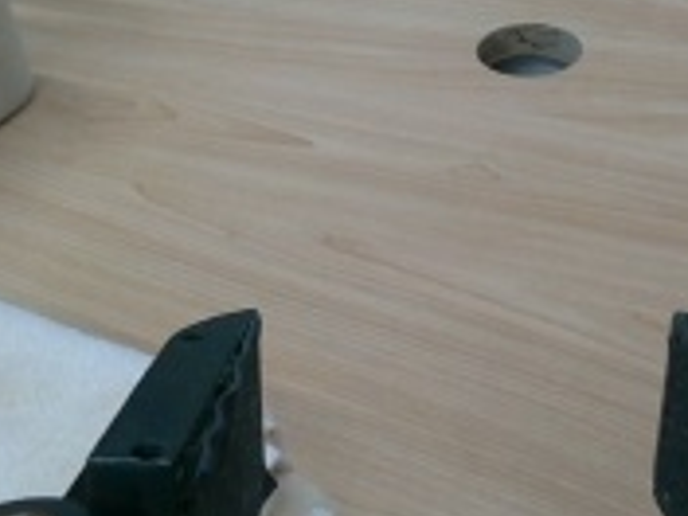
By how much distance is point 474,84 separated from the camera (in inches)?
15.36

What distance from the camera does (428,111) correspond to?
0.377 m

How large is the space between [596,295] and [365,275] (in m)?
0.080

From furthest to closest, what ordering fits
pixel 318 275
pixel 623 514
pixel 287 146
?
pixel 287 146
pixel 318 275
pixel 623 514

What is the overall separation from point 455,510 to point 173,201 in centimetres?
18.2

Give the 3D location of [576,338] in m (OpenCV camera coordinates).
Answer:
(0.075, 0.026, 0.269)

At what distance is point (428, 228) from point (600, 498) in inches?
4.99

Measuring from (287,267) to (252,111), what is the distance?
0.109 metres

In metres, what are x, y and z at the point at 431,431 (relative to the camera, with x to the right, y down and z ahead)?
(0.026, 0.052, 0.249)

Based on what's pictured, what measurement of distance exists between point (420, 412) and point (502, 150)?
0.137m

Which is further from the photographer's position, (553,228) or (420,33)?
(420,33)

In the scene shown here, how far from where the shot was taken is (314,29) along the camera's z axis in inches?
17.57

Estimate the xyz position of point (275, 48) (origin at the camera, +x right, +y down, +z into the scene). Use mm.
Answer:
(-33, -104, 437)

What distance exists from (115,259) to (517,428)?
167 millimetres

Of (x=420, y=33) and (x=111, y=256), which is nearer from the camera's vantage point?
(x=111, y=256)

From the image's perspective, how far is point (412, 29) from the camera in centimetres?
43.4

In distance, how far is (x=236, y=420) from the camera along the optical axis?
8.5 cm

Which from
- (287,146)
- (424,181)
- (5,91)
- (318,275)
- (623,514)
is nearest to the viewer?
(623,514)

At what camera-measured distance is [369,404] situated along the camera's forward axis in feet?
0.851

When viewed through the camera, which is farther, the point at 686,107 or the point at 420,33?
the point at 420,33

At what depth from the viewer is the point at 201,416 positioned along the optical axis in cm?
7.6

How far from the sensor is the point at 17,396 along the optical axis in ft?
0.698

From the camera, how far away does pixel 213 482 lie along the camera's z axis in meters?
0.076
